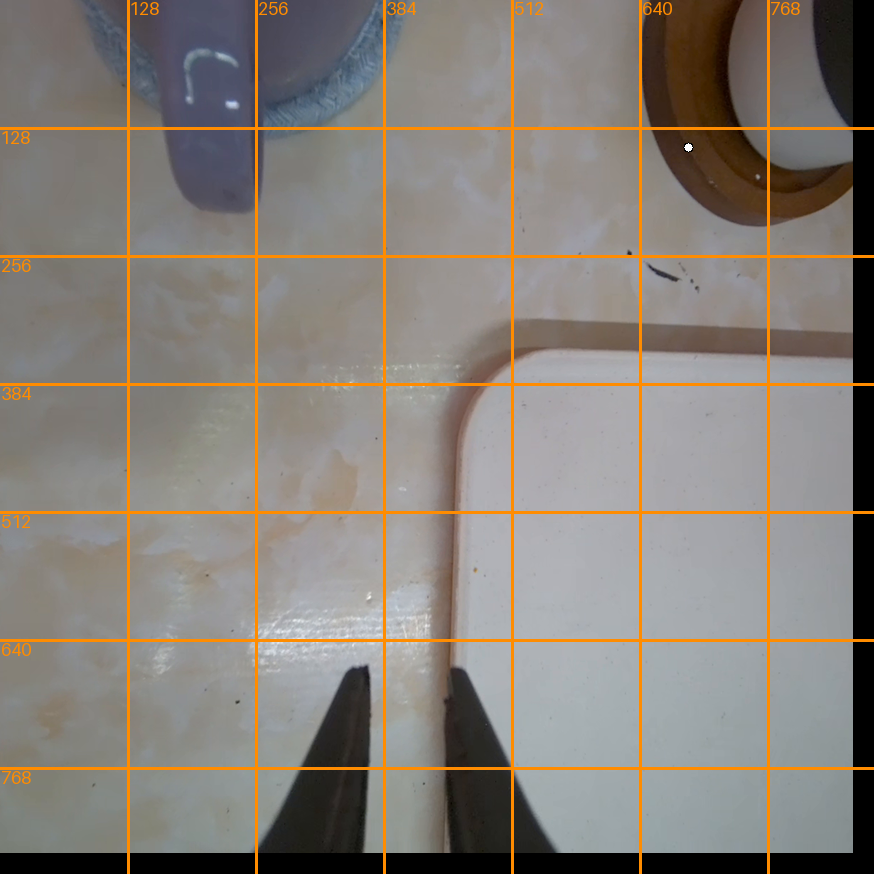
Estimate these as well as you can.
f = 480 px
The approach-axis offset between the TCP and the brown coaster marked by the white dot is thirteen centimetres.
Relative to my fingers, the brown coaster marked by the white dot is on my right.
